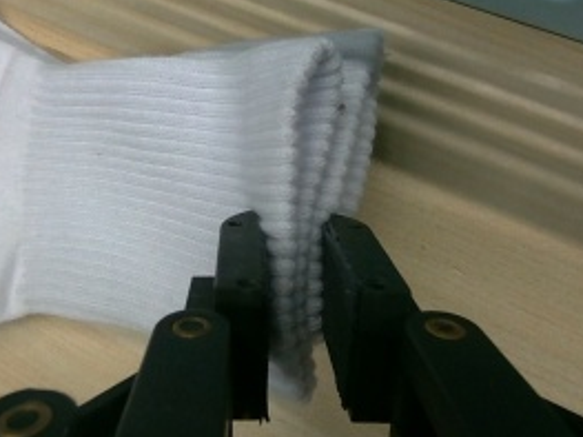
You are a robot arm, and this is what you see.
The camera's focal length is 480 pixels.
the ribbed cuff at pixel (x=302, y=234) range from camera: 10.0 centimeters.
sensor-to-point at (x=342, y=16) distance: 13.7 centimeters.
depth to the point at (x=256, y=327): 7.6 centimeters.
